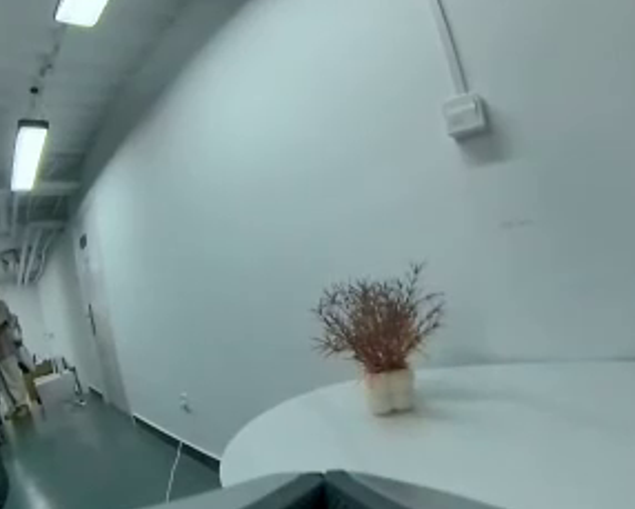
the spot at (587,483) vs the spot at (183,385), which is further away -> The spot at (183,385) sits farther back.
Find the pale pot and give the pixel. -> (391,392)
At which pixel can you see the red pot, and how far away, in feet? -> The camera can't see the red pot from here.
